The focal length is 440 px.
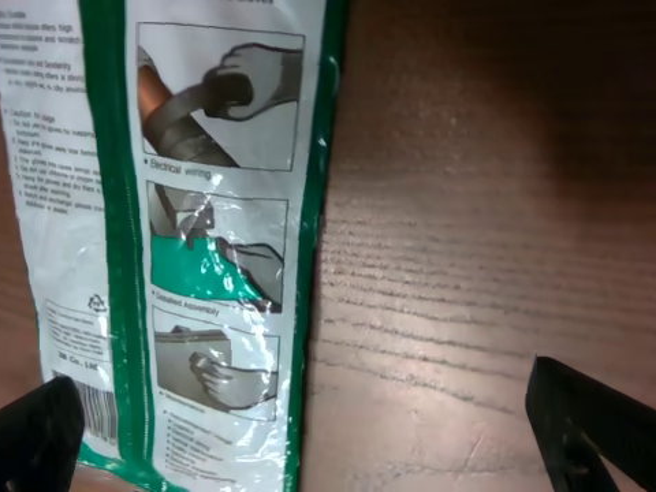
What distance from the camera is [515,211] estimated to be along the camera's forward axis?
0.131 meters

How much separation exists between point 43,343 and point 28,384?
58 millimetres

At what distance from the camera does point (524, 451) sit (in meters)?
0.157

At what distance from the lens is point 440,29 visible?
0.120 metres

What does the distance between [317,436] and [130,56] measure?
0.159m

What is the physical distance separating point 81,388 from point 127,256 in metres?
0.080

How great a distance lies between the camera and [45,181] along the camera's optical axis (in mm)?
166

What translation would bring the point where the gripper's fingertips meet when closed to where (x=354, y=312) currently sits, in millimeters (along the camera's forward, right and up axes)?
(63, 17, 11)

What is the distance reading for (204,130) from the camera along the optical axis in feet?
0.456

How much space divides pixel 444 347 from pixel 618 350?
49 mm

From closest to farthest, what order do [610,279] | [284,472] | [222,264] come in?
[610,279]
[222,264]
[284,472]

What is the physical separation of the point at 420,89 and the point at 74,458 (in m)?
0.123

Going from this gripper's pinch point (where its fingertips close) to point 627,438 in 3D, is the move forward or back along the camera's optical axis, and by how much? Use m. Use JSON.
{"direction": "back", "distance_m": 0.025}

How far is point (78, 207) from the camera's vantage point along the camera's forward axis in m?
0.164

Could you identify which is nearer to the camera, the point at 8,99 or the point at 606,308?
the point at 606,308

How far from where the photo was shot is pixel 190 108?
13.8cm

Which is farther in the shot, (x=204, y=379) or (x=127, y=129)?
(x=204, y=379)

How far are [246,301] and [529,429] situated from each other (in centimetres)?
9.4

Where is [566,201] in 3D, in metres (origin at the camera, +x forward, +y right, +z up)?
(0.127, 0.065, 0.012)

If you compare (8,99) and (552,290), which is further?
(8,99)

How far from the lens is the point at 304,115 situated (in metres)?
0.136

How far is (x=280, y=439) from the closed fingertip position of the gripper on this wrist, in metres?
0.089

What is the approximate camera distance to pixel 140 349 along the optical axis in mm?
175

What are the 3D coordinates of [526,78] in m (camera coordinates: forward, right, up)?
(0.119, 0.051, 0.044)

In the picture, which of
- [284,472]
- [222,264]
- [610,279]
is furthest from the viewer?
[284,472]

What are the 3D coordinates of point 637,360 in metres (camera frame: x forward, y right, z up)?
(0.136, 0.090, -0.033)

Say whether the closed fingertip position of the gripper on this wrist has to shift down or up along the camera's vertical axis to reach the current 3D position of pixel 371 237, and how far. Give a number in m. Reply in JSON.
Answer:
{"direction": "up", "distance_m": 0.037}
